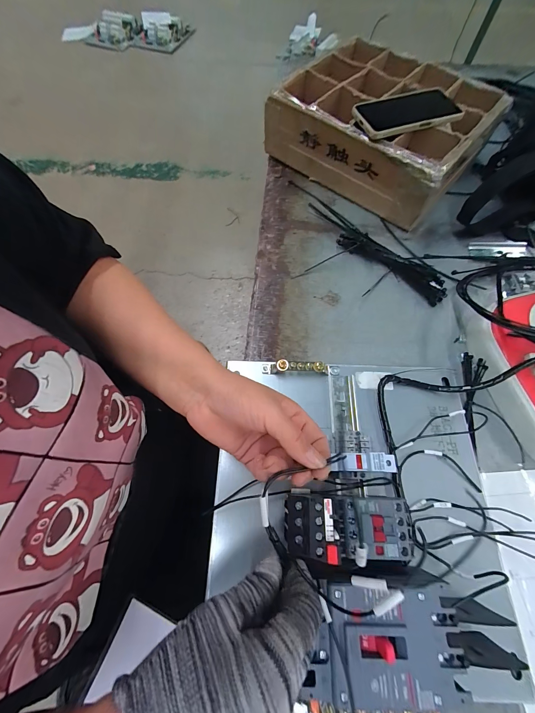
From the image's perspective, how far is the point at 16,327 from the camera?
0.14 m

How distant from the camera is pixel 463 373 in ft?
1.31

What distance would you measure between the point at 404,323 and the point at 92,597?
472 millimetres

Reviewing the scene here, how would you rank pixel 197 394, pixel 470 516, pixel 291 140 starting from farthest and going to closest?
pixel 291 140 → pixel 470 516 → pixel 197 394

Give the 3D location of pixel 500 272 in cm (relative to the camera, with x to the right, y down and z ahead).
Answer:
(37.2, -13.4, 44.9)

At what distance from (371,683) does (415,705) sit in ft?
0.11

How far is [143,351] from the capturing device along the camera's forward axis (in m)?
0.26

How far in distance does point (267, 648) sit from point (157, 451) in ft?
0.77

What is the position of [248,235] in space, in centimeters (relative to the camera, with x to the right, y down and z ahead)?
(-8.7, -56.1, 130.6)

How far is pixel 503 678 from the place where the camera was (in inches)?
10.33

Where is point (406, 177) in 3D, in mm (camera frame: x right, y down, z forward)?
(219, -281, 442)

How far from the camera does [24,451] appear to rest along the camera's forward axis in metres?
0.15

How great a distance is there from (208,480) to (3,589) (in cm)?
21.6

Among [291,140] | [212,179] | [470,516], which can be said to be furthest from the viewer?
[212,179]

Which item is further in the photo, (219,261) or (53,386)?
(219,261)

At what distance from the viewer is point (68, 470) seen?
0.17 m

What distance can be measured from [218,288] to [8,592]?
111.4 centimetres

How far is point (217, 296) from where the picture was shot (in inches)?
46.46

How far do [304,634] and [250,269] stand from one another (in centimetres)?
119.7

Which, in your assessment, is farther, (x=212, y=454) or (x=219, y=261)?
(x=219, y=261)

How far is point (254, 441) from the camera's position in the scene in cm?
26.8

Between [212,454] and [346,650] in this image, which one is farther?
[212,454]

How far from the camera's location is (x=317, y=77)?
0.51 meters
